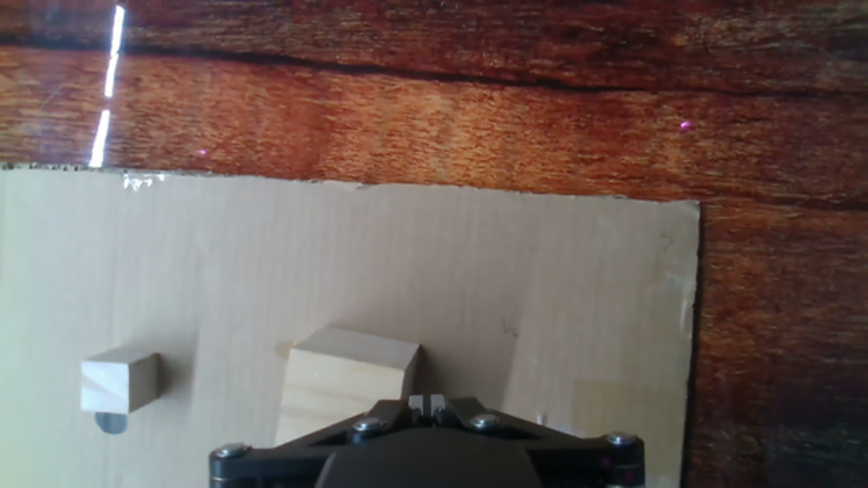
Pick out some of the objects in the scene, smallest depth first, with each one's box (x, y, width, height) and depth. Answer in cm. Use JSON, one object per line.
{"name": "large wooden block", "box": [275, 328, 144, 117], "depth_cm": 30.7}
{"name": "small wooden cube", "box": [81, 350, 78, 63], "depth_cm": 34.9}

